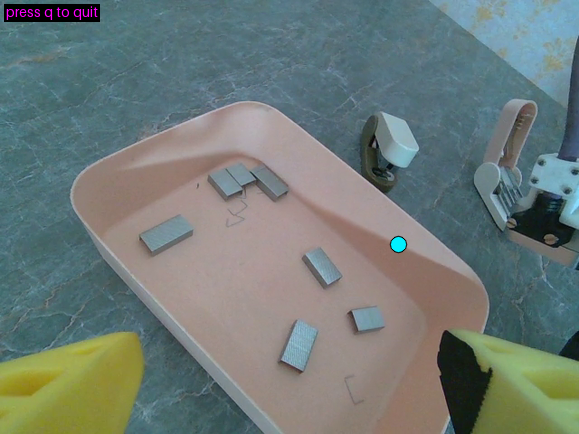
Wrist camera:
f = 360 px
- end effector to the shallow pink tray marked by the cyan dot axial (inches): 4.4
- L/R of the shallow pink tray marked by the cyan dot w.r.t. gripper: right
